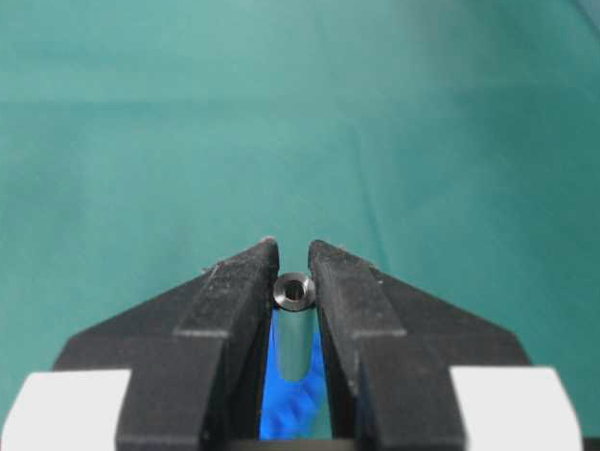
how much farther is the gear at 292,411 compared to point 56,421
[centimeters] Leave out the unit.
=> 16.2
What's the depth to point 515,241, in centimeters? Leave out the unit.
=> 32.8
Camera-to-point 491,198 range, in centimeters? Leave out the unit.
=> 34.5
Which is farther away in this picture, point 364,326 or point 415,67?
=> point 415,67
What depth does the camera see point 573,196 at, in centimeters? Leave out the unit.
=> 35.2
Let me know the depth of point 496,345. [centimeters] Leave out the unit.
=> 8.3
